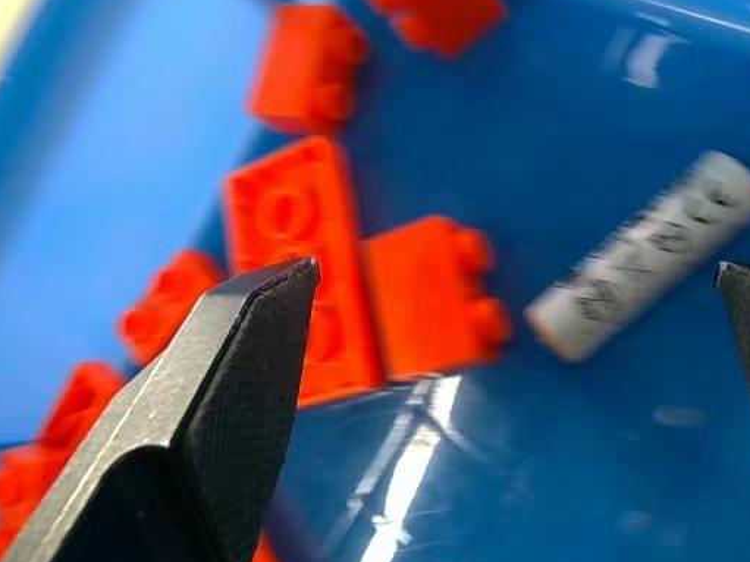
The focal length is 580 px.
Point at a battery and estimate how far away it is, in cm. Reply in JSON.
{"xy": [649, 257], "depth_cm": 10.9}
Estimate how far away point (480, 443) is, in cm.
11.9
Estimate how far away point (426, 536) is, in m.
0.119
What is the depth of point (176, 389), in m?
0.062
